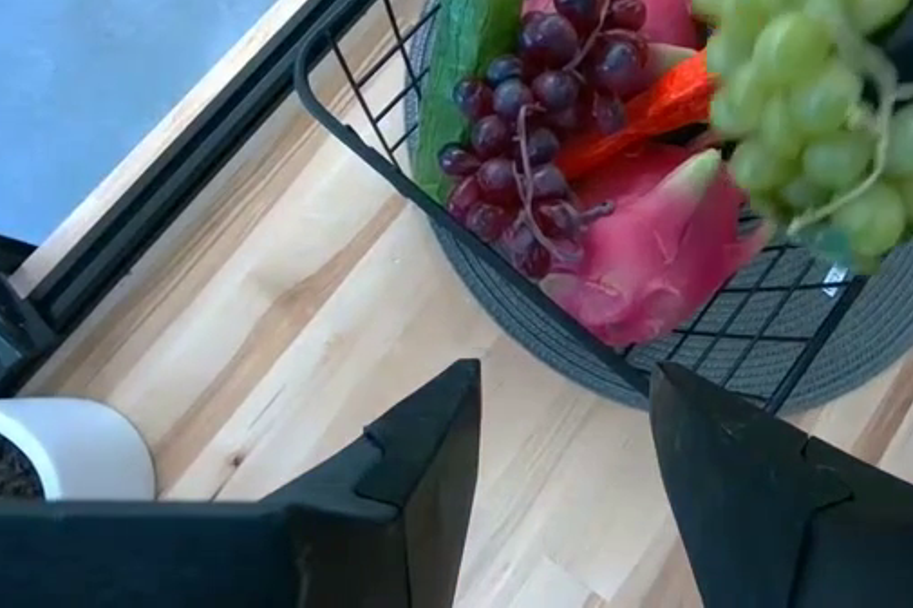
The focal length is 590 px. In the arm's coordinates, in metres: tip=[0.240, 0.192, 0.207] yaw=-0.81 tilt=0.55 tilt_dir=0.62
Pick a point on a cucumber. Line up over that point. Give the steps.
Cucumber: at (469, 53)
Spot straight below the gripper: (509, 401)
Offset right in the image ≈ -0.024 m
Offset up in the image ≈ 0.146 m
Image right, in the arm's axes = (cos(yaw), sin(yaw)) = (cos(-0.81), sin(-0.81)) = (0.689, -0.724)
Image up, in the arm's axes = (-sin(yaw), cos(yaw)) = (0.724, 0.689)
Move = offset right × image right + offset up × image up = -0.024 × (0.689, -0.724) + 0.146 × (0.724, 0.689) = (0.089, 0.118) m
Goal = tip + move = (0.240, 0.192) + (0.089, 0.118) = (0.329, 0.310) m
Length of the move = √(0.089² + 0.118²) = 0.148 m
Lined up to begin with (within 0.02 m)? 0.148 ≥ 0.02, so no
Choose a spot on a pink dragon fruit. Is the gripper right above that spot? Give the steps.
Pink dragon fruit: at (666, 252)
Spot straight below the gripper: (509, 401)
Offset right in the image ≈ 0.063 m
Offset up in the image ≈ 0.063 m
Image right, in the arm's axes = (cos(yaw), sin(yaw)) = (cos(-0.81), sin(-0.81)) = (0.689, -0.724)
Image up, in the arm's axes = (-sin(yaw), cos(yaw)) = (0.724, 0.689)
Move = offset right × image right + offset up × image up = 0.063 × (0.689, -0.724) + 0.063 × (0.724, 0.689) = (0.089, -0.002) m
Goal = tip + move = (0.240, 0.192) + (0.089, -0.002) = (0.329, 0.190) m
Length of the move = √(0.089² + (-0.002)²) = 0.089 m
Lined up (within 0.02 m)? 0.089 ≥ 0.02, so no
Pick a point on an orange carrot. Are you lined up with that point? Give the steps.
Orange carrot: at (669, 107)
Spot straight below the gripper: (509, 401)
Offset right in the image ≈ 0.065 m
Offset up in the image ≈ 0.126 m
Image right, in the arm's axes = (cos(yaw), sin(yaw)) = (cos(-0.81), sin(-0.81)) = (0.689, -0.724)
Image up, in the arm's axes = (-sin(yaw), cos(yaw)) = (0.724, 0.689)
Move = offset right × image right + offset up × image up = 0.065 × (0.689, -0.724) + 0.126 × (0.724, 0.689) = (0.136, 0.040) m
Goal = tip + move = (0.240, 0.192) + (0.136, 0.040) = (0.376, 0.232) m
Length of the move = √(0.136² + 0.040²) = 0.142 m
Lined up (within 0.02 m)? 0.142 ≥ 0.02, so no
